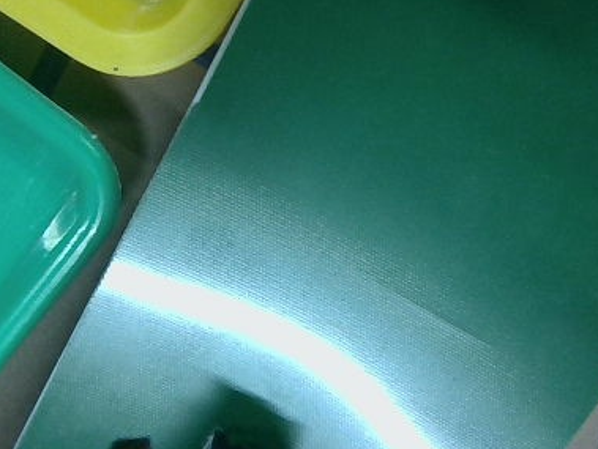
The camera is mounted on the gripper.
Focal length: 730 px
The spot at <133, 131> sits 27.9 cm from the camera.
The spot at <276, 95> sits 20.3 cm from the camera.
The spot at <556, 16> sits 19.1 cm from the camera.
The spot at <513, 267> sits 21.1 cm from the camera.
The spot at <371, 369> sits 22.4 cm from the camera.
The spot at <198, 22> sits 23.5 cm from the camera.
